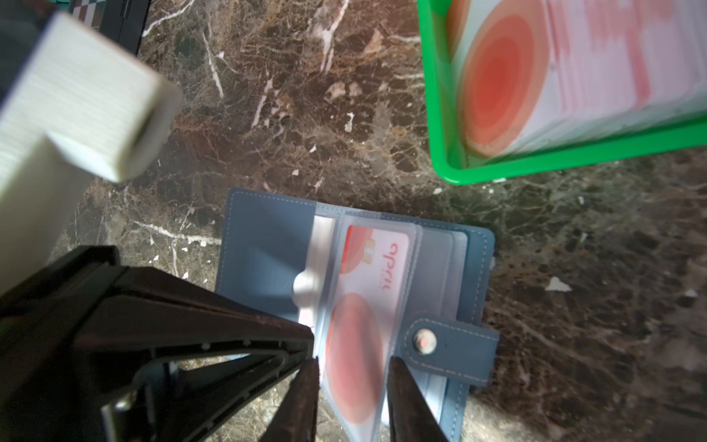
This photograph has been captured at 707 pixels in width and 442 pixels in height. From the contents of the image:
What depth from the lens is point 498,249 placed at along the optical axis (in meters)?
0.122

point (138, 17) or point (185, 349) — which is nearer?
point (185, 349)

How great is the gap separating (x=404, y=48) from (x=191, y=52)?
0.236 meters

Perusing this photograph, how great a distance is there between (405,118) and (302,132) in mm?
76

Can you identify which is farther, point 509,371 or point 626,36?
point 509,371

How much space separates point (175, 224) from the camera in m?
0.245

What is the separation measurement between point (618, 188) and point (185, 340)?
176mm

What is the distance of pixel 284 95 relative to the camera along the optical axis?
0.193 meters

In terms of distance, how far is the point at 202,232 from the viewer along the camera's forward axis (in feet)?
0.737

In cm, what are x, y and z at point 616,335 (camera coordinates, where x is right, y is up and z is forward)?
(10.8, -4.1, 10.0)

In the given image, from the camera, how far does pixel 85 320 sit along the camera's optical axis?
76 millimetres

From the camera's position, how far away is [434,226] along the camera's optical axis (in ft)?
0.431

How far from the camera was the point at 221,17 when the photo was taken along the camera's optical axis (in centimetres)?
24.0

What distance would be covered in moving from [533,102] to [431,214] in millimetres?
65

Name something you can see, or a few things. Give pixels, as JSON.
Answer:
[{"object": "slate-blue card holder", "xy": [260, 244]}]

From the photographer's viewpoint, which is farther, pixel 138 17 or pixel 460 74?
pixel 138 17

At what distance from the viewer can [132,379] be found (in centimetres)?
7.7

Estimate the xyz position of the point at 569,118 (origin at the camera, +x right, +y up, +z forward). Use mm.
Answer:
(68, 31, 76)
